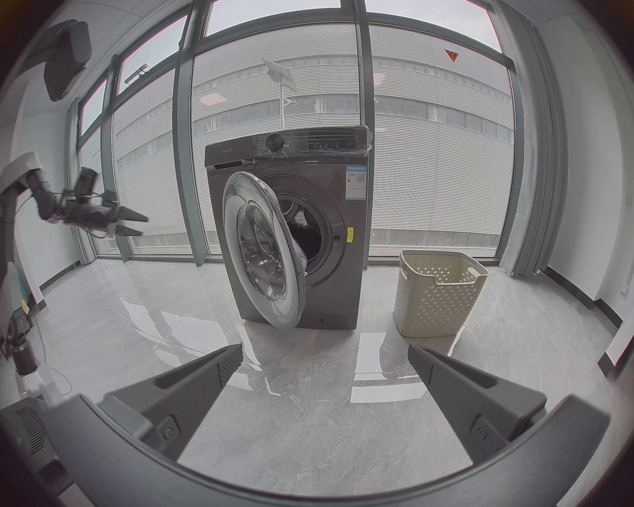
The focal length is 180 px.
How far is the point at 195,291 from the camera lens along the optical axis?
112.2 centimetres

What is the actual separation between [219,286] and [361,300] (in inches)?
38.69

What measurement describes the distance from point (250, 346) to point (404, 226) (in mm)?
1313

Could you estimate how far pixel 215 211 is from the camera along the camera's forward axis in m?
0.64

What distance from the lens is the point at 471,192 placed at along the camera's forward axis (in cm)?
111.3

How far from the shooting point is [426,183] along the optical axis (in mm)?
1145

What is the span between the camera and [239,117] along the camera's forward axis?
110.9 cm

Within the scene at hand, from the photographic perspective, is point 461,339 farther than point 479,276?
Yes

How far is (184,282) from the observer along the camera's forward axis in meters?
1.23

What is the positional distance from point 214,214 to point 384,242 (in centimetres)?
120.3

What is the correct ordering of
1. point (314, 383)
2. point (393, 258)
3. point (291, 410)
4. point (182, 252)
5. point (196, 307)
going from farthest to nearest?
point (182, 252) → point (393, 258) → point (196, 307) → point (314, 383) → point (291, 410)

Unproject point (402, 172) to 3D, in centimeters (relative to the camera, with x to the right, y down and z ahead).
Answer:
(60.8, -58.8, 113.9)

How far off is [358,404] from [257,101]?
6.035 ft

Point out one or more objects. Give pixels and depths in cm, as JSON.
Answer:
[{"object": "machine", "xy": [294, 219], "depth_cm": 65.5}]

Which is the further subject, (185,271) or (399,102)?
(185,271)

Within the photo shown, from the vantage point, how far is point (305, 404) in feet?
1.61

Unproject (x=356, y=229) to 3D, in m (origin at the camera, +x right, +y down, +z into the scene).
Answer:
(0.135, -0.083, 0.595)

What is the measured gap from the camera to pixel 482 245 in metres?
1.28
